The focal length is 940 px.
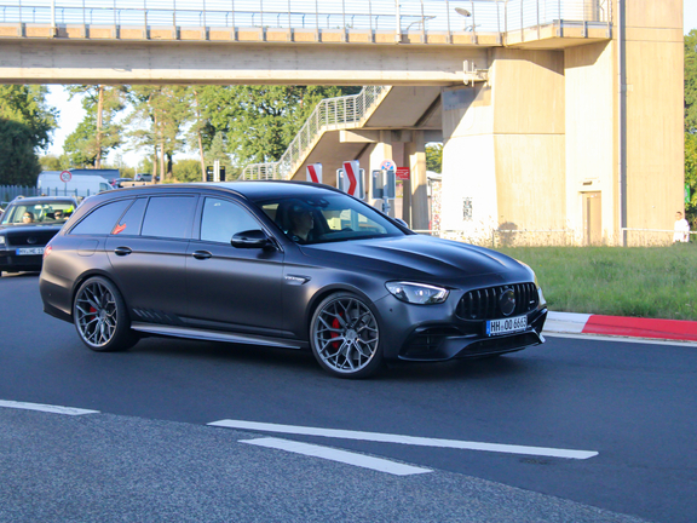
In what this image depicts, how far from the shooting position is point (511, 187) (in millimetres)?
33014

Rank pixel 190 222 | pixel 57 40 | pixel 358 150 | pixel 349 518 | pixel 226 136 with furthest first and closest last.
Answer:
pixel 226 136
pixel 358 150
pixel 57 40
pixel 190 222
pixel 349 518

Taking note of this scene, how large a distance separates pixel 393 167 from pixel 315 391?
51.6 ft

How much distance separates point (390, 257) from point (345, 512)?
3496 millimetres

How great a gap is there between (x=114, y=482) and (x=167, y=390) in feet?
8.45

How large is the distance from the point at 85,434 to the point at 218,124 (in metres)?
61.2

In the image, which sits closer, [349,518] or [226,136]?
[349,518]

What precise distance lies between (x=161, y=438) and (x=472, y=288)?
2.70m

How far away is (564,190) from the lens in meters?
33.4

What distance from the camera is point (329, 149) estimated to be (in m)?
51.5

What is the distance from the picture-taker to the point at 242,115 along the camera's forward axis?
6547cm

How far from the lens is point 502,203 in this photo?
33.0m

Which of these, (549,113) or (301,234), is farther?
(549,113)

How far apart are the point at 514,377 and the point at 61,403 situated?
349cm

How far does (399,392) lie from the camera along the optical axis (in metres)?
6.94

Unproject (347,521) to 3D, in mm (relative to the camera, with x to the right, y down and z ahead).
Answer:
(-3, 1115, 4039)

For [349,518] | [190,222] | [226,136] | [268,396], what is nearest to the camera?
[349,518]

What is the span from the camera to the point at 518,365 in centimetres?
806

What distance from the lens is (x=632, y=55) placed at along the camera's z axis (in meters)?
31.2

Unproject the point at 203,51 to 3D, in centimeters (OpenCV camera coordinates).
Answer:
(-494, -718, 3206)

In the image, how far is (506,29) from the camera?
108 ft

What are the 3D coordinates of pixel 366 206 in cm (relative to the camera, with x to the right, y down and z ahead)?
(17, -53, 910)
